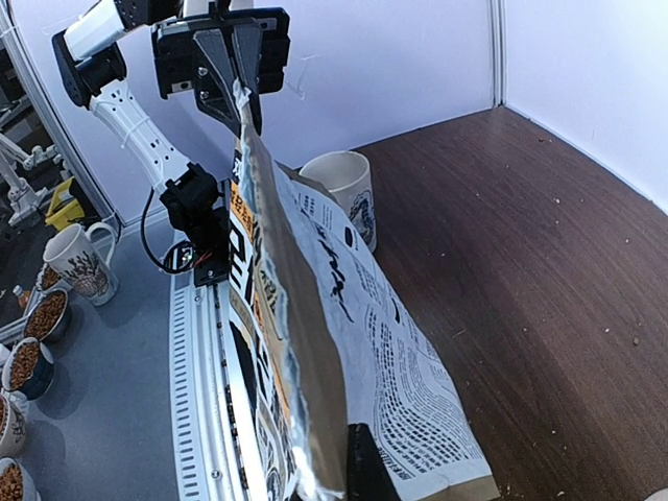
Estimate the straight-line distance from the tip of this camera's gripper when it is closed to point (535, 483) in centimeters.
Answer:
30.3

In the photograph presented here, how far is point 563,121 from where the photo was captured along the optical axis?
2.128ft

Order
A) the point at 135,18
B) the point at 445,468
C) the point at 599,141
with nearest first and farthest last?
1. the point at 445,468
2. the point at 135,18
3. the point at 599,141

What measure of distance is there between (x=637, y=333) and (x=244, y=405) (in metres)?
0.49

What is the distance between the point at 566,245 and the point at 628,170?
0.28 meters

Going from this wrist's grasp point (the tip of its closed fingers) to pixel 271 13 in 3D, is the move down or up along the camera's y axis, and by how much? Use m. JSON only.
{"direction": "up", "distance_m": 0.223}

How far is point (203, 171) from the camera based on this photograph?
0.52 m

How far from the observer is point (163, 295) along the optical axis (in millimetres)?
543

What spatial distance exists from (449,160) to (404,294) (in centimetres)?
33.3

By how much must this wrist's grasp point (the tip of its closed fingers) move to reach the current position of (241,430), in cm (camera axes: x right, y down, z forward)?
(-11.4, 15.5, 26.7)

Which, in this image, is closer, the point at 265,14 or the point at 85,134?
the point at 265,14

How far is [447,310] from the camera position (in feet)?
1.39

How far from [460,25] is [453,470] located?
0.87 m

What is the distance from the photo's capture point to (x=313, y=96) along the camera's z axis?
709 millimetres

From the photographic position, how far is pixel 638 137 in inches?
18.37

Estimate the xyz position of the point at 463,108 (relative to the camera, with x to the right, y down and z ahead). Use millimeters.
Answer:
(323, -362, 833)

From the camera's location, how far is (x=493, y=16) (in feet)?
2.23

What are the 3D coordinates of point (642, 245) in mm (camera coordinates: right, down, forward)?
(469, -3, 409)

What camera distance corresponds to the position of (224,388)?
403mm

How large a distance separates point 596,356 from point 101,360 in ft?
2.29

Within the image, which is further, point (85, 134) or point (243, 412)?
point (85, 134)

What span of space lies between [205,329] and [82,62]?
43.8cm

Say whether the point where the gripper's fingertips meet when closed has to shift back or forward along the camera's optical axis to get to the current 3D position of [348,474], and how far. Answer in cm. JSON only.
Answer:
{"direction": "back", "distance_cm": 2.6}

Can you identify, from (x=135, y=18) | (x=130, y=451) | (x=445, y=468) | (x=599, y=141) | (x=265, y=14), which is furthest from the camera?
(x=599, y=141)

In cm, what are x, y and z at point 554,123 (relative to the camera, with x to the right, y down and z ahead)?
(49.9, -28.8, 68.3)

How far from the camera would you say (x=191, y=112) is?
649mm

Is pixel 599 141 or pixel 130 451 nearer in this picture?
pixel 130 451
